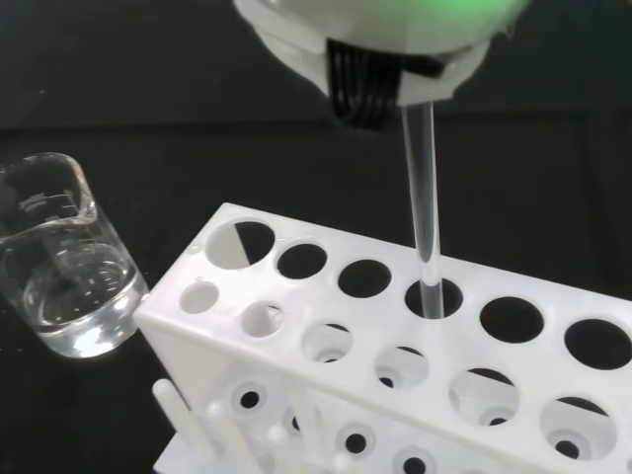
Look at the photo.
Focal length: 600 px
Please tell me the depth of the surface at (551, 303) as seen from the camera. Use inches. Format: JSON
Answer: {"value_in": 8.6}
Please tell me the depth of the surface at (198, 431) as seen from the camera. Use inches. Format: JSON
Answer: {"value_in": 10.5}
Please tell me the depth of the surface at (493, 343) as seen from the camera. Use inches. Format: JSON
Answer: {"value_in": 8.2}
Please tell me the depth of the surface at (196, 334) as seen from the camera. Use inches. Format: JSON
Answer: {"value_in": 9.2}
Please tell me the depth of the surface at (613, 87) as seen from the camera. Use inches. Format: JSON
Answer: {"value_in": 17.4}
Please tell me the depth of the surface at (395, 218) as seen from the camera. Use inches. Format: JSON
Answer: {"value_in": 15.2}
